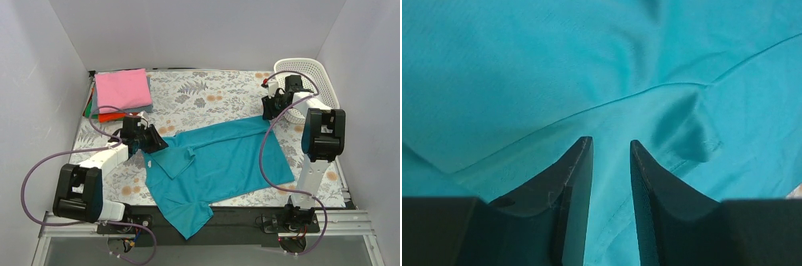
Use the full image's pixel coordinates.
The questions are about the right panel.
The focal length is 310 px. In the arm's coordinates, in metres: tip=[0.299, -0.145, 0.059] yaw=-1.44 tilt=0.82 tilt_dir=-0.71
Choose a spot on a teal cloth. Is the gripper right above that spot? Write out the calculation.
Teal cloth: at (522, 57)
Going straight down, the gripper lands at: (580, 129)
Gap right in the image: about -0.029 m
Gap up in the image: about 0.043 m
Image right, in the arm's axes = (cos(yaw), sin(yaw)) = (cos(-1.44), sin(-1.44)) = (0.130, -0.991)
Image up, in the arm's axes = (-sin(yaw), cos(yaw)) = (0.991, 0.130)
Move = gap right * image right + gap up * image up = -0.029 * (0.130, -0.991) + 0.043 * (0.991, 0.130) = (0.039, 0.034) m
Target = tip + move = (0.299, -0.145) + (0.039, 0.034) = (0.338, -0.111) m
Distance to move = sqrt(0.039^2 + 0.034^2) = 0.052 m
Lined up (within 0.02 m)? 0.052 >= 0.02, so no
